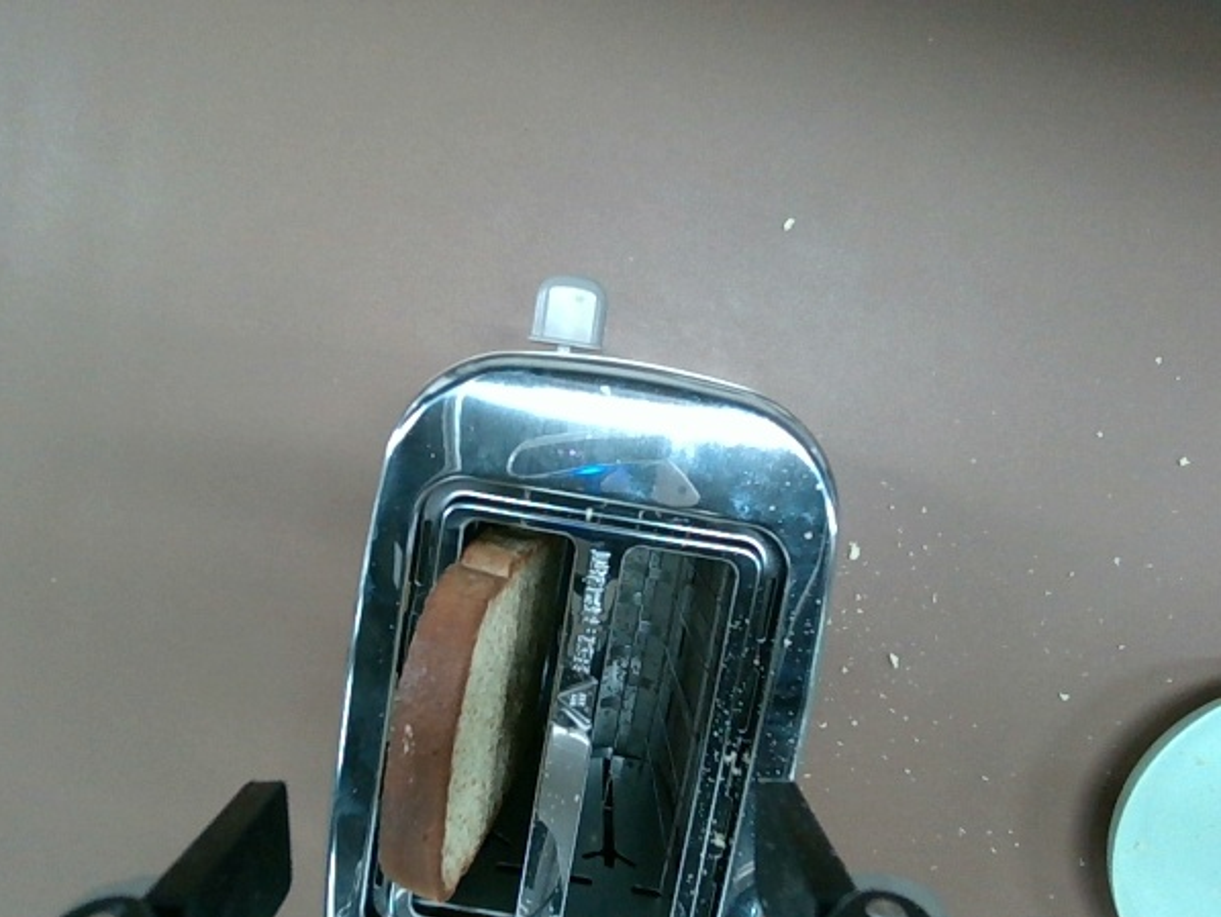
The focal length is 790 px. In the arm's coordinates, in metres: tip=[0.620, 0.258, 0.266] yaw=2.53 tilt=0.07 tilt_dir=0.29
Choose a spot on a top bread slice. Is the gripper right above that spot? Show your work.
Top bread slice: pixel (474, 664)
Spot straight below the gripper: (554, 653)
Gap right in the image ≈ -0.019 m
Gap up in the image ≈ 0.008 m
Image right, in the arm's axes = (cos(yaw), sin(yaw)) = (cos(2.53), sin(2.53)) = (-0.819, 0.574)
Image up, in the arm's axes = (-sin(yaw), cos(yaw)) = (-0.574, -0.819)
Move = gap right × image right + gap up × image up = -0.019 × (-0.819, 0.574) + 0.008 × (-0.574, -0.819) = (0.011, -0.017) m
New position = tip + move = (0.620, 0.258) + (0.011, -0.017) = (0.631, 0.241) m
Length of the move = √(0.011² + (-0.017)²) = 0.02025 m
Lined up (within 0.02 m)? 0.02025 ≥ 0.02, so no
